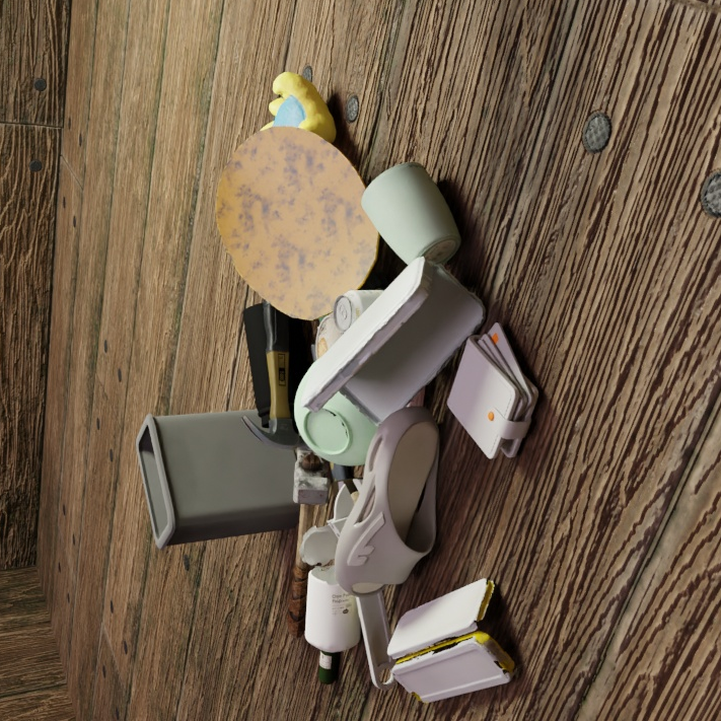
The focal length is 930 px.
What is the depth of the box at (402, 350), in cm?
103.3
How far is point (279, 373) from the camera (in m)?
1.34
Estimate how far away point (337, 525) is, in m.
1.22
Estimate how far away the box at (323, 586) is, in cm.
127.7
